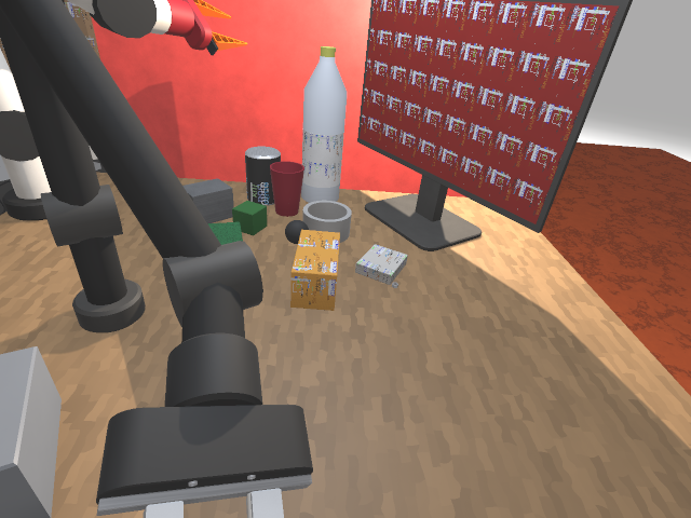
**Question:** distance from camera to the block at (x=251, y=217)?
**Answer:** Approximately 73.1 centimeters.

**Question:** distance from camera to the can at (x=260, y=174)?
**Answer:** Approximately 82.2 centimeters.

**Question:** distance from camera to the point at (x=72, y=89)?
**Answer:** Approximately 32.7 centimeters.

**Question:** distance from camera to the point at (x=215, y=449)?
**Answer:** Approximately 23.8 centimeters.

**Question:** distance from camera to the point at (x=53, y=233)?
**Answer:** Approximately 42.5 centimeters.

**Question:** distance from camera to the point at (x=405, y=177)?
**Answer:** Approximately 125.2 centimeters.

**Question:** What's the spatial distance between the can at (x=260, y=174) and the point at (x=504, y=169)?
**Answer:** Approximately 46.9 centimeters.

